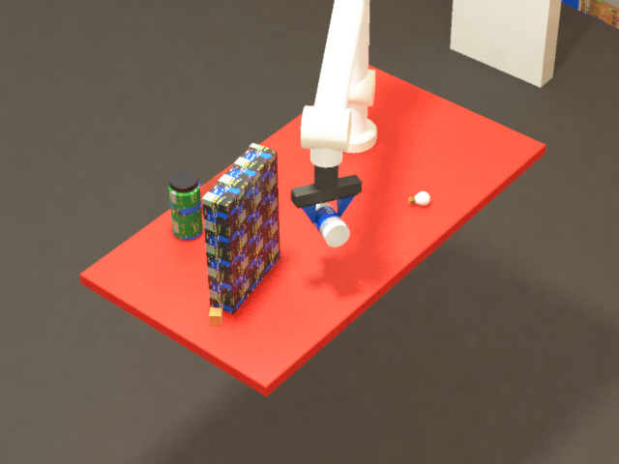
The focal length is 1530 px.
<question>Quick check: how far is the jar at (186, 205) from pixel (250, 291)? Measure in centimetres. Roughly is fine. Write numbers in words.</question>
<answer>twenty-four centimetres</answer>
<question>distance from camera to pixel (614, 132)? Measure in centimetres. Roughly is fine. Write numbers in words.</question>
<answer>five hundred two centimetres</answer>
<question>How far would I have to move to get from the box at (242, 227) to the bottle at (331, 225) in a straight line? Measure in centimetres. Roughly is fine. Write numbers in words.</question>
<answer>eighteen centimetres</answer>
